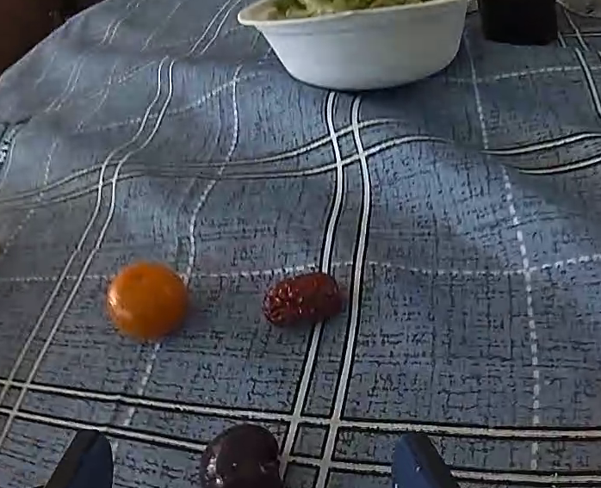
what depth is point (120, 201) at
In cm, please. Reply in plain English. The estimated depth of point (120, 201) from the camera is 30.1 centimetres.
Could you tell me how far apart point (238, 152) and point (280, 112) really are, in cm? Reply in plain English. The distance of point (238, 152) from point (280, 112) is about 3.5 centimetres.
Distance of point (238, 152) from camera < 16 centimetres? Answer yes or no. No
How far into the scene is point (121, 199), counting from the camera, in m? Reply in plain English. Point (121, 199) lies at roughly 0.302 metres from the camera.
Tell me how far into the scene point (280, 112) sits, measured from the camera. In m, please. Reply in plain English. Measured from the camera, point (280, 112) is 0.304 metres away.
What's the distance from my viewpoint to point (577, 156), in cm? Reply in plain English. From the viewpoint of this photo, point (577, 156) is 23.1 centimetres away.
